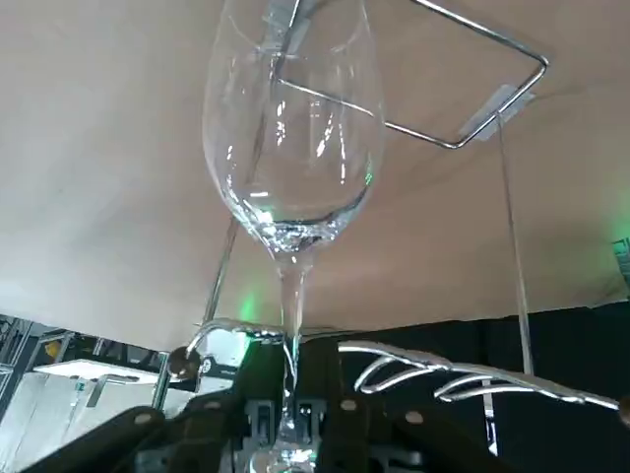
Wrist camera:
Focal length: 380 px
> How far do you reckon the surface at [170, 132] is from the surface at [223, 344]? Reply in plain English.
approx 0.756 m
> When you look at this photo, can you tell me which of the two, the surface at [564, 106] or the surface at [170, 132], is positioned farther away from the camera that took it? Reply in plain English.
That's the surface at [170, 132].
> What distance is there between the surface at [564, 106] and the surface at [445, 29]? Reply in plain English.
It comes to 0.138 m.
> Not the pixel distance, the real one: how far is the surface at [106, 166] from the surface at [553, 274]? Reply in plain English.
0.684 m
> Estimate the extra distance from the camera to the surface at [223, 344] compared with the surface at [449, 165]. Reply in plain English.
About 0.630 m.
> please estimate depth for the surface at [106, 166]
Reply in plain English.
It's 0.471 m away.
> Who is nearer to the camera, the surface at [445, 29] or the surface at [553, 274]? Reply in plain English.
The closer one is the surface at [445, 29].
